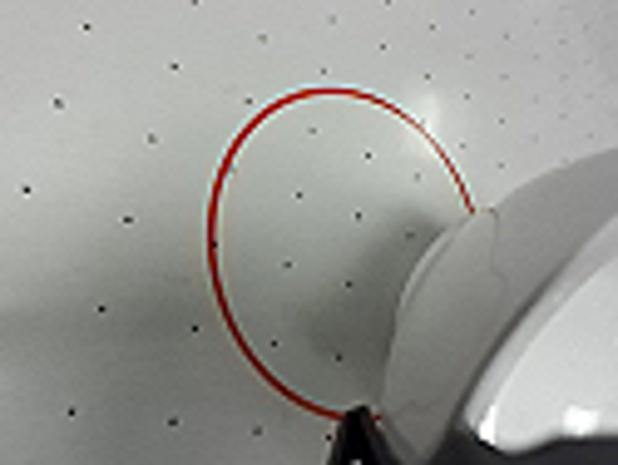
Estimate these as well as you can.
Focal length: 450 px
Please give distance of the spot at <254, 126> from the spot at <556, 126>. In cm, please. Answer in JSON. Answer: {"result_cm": 19.7}
Q: distance between the spot at <304, 324> and the spot at <477, 314> in cm? Answer in JSON. Answer: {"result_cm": 6.9}
How far is the spot at <254, 126> from where the picture was taken in cm? Answer in JSON. Answer: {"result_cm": 15.5}
The spot at <358, 106> and the spot at <477, 314>: which of them is farther from the lens? Answer in JSON. Answer: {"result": "spot at <358, 106>"}
Need to know the nearer one: the spot at <304, 324> or the spot at <546, 66>. Answer in JSON. Answer: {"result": "spot at <304, 324>"}
Could you figure out which of the spot at <407, 324> and the spot at <556, 126> is farther away? Answer in JSON. Answer: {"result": "spot at <556, 126>"}
The spot at <358, 106> from the spot at <407, 324>, distance in cm? Answer in JSON. Answer: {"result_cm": 9.3}
